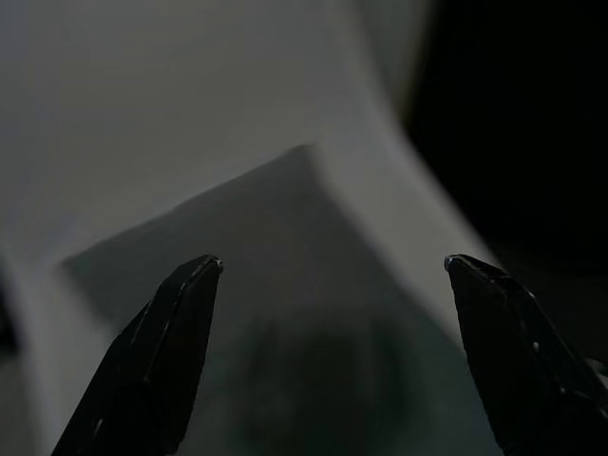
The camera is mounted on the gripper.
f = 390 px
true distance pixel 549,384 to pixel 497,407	2 cm
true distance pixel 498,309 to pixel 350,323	24 cm
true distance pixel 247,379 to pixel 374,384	9 cm
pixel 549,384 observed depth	7 cm
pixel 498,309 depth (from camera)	8 cm
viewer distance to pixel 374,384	29 cm
